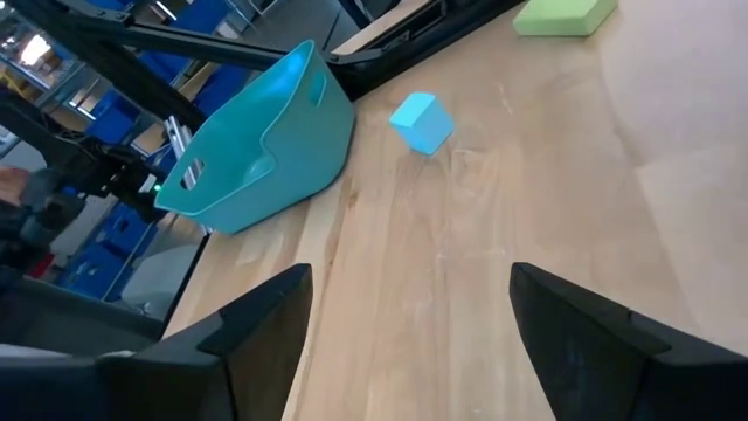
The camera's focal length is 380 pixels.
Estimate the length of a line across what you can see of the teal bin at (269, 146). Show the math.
Real size ≈ 21.1 cm
Edge pixels: (186, 215), (343, 91)
Apparent size = √((343 - 186)² + (215 - 91)²) = 200 px
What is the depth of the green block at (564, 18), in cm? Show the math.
Real size ≈ 6.0 cm
Edge pixels: (516, 18), (604, 18)
Apparent size = 604 - 516 = 88 px
Depth = focal length × real size / apparent size = 380 × 6.0 / 88 = 25.9 cm
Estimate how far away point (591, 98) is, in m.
0.21
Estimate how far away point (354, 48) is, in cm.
48.9
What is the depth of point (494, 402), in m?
0.15
